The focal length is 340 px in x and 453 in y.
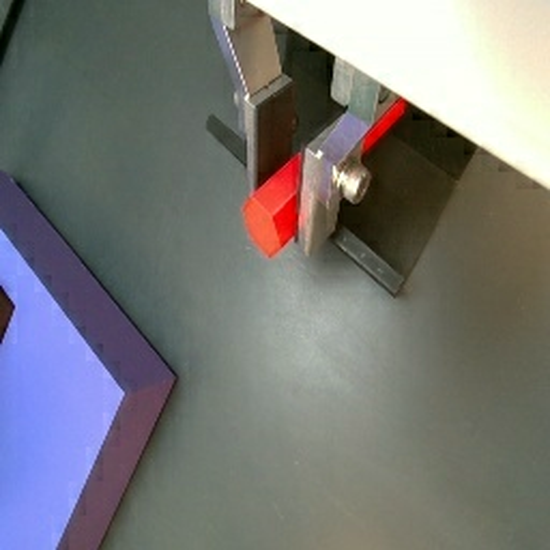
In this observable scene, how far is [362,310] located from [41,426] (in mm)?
205

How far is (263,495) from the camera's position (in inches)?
8.39

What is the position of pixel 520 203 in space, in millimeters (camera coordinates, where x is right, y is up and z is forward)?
(132, 29, 175)

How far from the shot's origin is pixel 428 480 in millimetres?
182

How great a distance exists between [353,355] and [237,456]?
91mm

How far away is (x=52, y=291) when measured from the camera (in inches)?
8.49

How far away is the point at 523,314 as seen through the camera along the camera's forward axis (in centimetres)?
17.2

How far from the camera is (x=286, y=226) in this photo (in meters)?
0.146

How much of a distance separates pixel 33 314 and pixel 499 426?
0.279 meters

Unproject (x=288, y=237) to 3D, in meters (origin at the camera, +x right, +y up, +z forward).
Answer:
(0.009, 0.013, 0.148)

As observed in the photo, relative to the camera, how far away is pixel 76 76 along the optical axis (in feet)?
0.952

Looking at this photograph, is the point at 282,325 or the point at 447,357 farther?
the point at 282,325

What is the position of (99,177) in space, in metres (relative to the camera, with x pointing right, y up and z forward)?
(-0.138, 0.062, 0.274)

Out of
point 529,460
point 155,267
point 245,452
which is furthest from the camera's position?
point 155,267

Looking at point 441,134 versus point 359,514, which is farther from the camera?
point 359,514

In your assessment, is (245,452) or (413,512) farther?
(245,452)

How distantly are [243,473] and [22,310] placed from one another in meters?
0.167

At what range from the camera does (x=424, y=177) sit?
0.605 feet

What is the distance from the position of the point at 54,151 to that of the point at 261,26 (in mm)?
253

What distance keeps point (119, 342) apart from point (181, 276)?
0.175 feet

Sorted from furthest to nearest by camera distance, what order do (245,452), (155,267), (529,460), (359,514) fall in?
1. (155,267)
2. (245,452)
3. (359,514)
4. (529,460)

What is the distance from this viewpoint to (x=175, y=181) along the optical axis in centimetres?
24.9

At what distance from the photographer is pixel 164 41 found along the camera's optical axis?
0.852 ft
